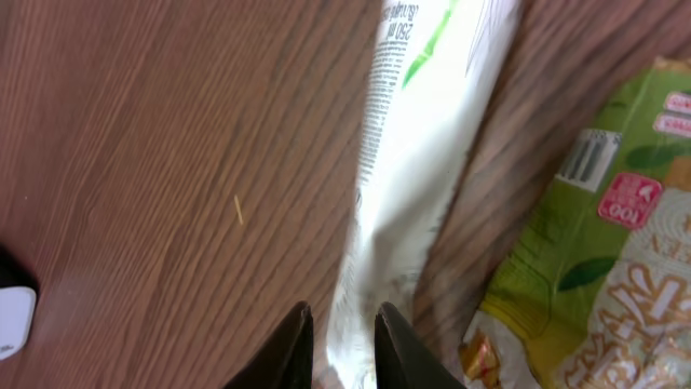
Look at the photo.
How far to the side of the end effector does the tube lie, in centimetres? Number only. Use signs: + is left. -3.7
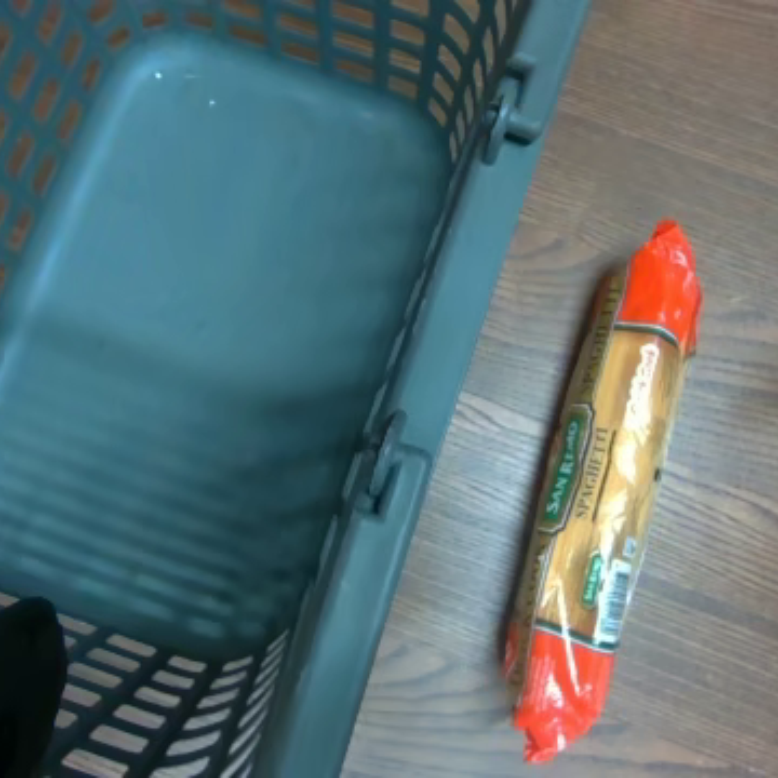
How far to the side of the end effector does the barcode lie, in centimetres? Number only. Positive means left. -10.9
